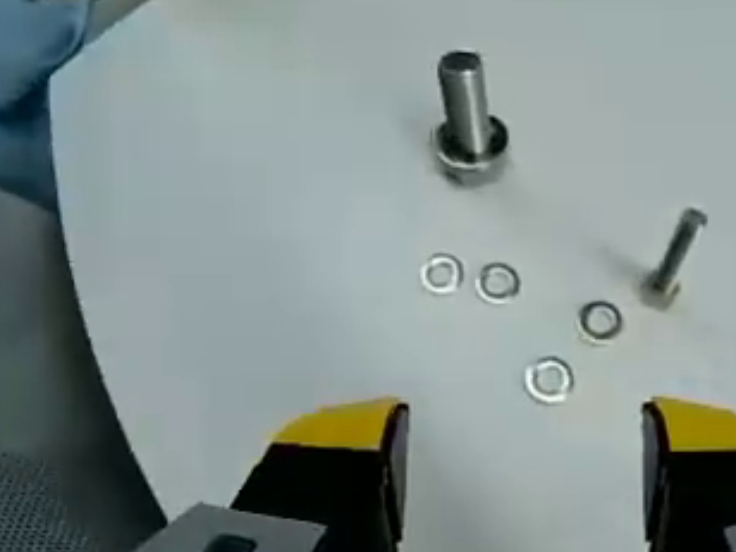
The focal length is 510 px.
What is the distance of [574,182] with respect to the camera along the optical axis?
0.222 metres

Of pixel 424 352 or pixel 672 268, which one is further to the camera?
pixel 424 352

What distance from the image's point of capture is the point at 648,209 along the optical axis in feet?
0.668

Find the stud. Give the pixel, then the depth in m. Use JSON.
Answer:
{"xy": [471, 115], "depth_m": 0.207}

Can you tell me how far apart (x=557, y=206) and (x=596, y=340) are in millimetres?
68

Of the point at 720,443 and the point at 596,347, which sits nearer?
the point at 720,443

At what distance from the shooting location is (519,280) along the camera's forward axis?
0.208m

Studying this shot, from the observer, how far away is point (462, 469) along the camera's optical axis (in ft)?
0.595

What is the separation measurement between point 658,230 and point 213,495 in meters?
0.232

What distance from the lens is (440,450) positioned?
0.187m

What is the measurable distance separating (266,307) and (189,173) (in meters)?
0.115

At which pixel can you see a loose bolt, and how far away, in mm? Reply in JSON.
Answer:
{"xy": [672, 256], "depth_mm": 157}

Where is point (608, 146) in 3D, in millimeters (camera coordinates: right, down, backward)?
(119, -63, -225)

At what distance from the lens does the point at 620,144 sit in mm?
224

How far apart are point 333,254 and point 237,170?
9.0 cm

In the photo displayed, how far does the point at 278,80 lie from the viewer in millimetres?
318

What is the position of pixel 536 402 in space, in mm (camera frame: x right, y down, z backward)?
(62, 51, -184)

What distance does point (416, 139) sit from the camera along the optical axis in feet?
0.854

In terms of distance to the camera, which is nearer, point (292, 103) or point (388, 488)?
point (388, 488)
